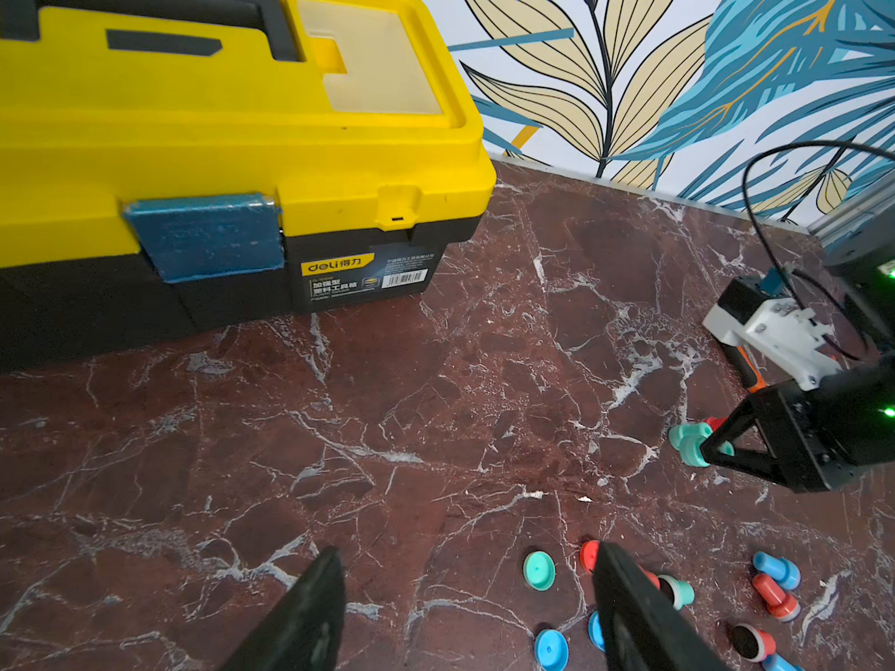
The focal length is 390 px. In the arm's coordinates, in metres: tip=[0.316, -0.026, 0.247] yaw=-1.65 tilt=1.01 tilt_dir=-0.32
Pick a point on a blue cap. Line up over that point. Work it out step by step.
Blue cap: pixel (553, 654)
Going straight down, the gripper lands at: (360, 564)
Gap right in the picture: about 0.155 m
Gap up in the picture: about -0.060 m
Picture right, in the arm's axes = (cos(yaw), sin(yaw)) = (cos(-1.65), sin(-1.65)) = (-0.079, -0.997)
Picture up, in the arm's axes = (-sin(yaw), cos(yaw)) = (0.997, -0.079)
Move = gap right * picture right + gap up * picture up = 0.155 * (-0.079, -0.997) + (-0.060) * (0.997, -0.079) = (-0.072, -0.150) m
Goal = tip + move = (0.316, -0.026) + (-0.072, -0.150) = (0.244, -0.176) m
Distance to move = sqrt((-0.072)^2 + (-0.150)^2) = 0.166 m
Already lined up (within 0.02 m)? 0.166 >= 0.02, so no
